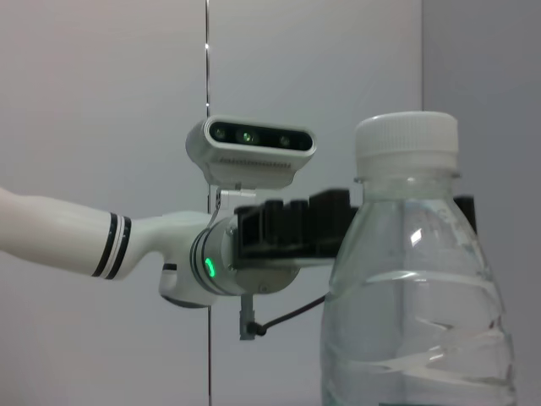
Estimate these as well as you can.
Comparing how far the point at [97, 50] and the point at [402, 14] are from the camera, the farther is the point at [402, 14].
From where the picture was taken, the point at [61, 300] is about 735 millimetres away.
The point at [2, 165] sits 710 millimetres from the camera.
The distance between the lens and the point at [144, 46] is 752 millimetres.
